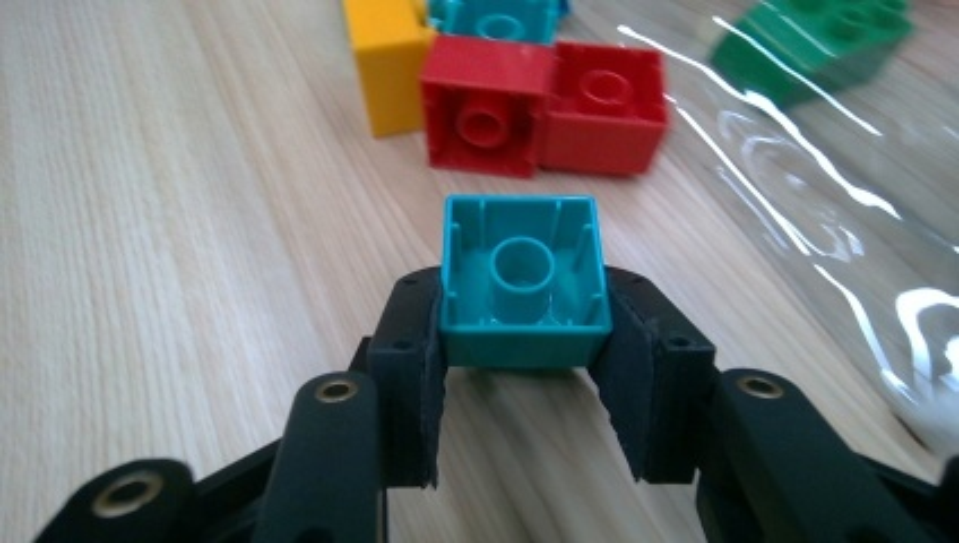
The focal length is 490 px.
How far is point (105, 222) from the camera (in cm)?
13.5
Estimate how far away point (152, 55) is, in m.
0.17
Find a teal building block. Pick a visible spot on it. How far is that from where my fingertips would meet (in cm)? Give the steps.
Where the fingertips would meet: pixel (517, 300), depth ≈ 11.2 cm
Teal building block: pixel (523, 311), depth ≈ 8.3 cm
Forward = object depth - fingertip depth = 8.3 - 11.2 = -2.9 cm
Right of the fingertips ≈ -0.1 cm
Down from the fingertips ≈ 0.0 cm
Total distance = √(forward² + right² + down²) = √((-2.9)² + (-0.1)² + 0.0²) = 2.9 cm
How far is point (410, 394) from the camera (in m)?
0.07
